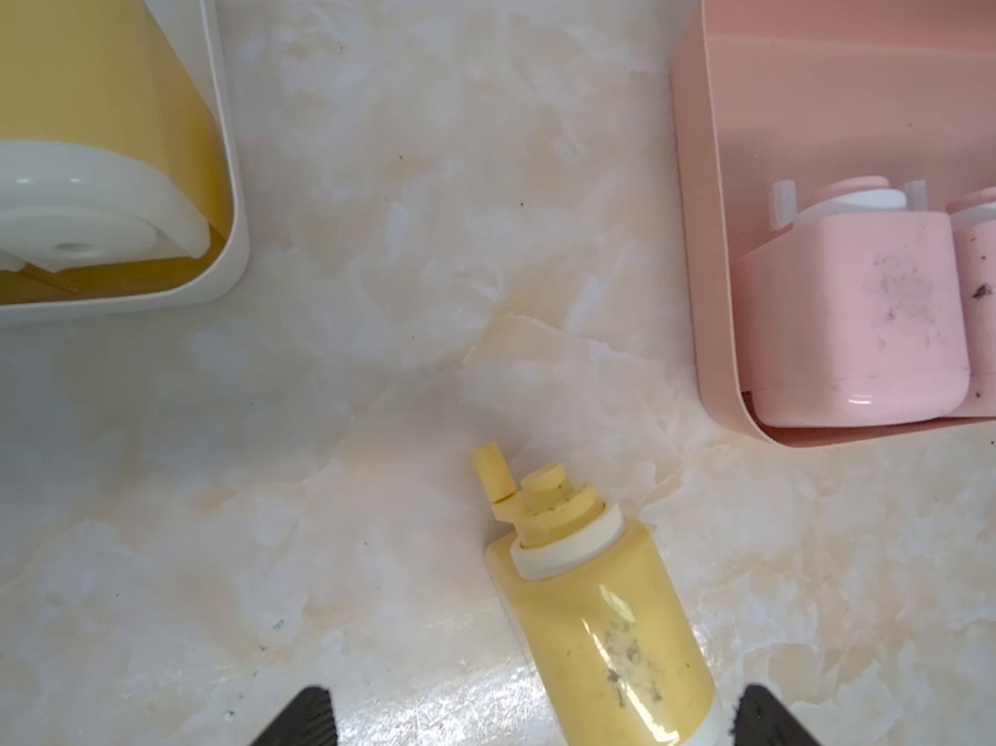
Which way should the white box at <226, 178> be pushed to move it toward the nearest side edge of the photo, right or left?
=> left
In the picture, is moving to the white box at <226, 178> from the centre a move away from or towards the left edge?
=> towards
